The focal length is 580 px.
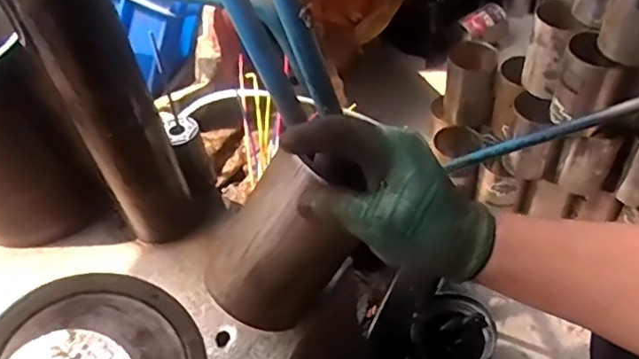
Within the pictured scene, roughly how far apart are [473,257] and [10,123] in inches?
15.06

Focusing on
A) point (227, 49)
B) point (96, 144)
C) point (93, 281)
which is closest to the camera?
point (93, 281)

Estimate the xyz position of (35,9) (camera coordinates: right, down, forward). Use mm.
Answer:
(-173, -104, 396)

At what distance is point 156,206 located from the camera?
549 millimetres

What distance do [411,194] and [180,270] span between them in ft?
0.89

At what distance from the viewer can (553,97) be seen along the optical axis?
892mm

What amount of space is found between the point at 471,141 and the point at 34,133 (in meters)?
0.78

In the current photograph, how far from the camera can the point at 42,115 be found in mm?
515

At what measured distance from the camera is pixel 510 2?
153.9 centimetres

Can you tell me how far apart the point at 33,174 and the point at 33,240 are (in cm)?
7.6

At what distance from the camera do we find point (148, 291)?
13.52 inches

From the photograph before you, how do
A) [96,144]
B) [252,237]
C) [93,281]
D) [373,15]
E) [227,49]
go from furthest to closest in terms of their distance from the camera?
1. [373,15]
2. [227,49]
3. [96,144]
4. [252,237]
5. [93,281]

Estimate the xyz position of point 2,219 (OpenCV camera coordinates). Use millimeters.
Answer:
(-276, 37, 556)

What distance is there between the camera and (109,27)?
17.34 inches

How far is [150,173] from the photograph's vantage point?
52.4 cm

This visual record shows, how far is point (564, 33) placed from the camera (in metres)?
0.83

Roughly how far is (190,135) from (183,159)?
0.02 m

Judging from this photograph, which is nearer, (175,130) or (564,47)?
(175,130)

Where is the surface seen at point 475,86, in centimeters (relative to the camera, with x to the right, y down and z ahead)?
(28.5, -16.9, 103.9)

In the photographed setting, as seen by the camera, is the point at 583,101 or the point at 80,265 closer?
the point at 80,265

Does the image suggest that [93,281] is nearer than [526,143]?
Yes

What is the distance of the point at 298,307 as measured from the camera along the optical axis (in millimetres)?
463

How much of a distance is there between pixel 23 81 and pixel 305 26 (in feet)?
0.77
